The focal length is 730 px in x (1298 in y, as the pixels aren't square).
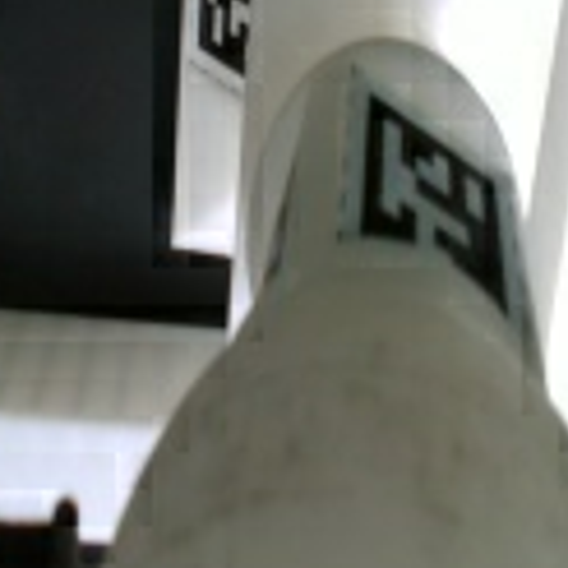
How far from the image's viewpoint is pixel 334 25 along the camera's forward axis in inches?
5.59

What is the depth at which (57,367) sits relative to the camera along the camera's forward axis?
19.5 cm

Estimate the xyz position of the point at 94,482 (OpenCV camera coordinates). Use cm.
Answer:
(-4.7, 2.8, 18.8)

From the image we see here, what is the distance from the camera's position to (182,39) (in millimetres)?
187

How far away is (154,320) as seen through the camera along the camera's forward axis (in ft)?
0.69

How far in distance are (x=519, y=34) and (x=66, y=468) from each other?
0.12 metres

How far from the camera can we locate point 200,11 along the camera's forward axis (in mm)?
182

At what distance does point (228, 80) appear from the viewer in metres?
0.18

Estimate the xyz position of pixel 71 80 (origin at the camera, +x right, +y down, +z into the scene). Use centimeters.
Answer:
(-5.6, -3.0, 19.2)

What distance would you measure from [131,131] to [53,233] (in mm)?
28

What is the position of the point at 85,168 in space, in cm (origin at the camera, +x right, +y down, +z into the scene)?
(-5.4, -1.8, 19.8)

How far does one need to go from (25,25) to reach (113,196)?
3.4 centimetres

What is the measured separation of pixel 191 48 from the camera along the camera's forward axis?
18.5cm

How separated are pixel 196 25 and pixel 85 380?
5.9cm

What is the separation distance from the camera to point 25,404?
0.609 ft

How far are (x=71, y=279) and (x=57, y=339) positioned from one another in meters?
0.01

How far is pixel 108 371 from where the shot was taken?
0.20 m

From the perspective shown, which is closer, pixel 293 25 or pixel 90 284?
pixel 293 25
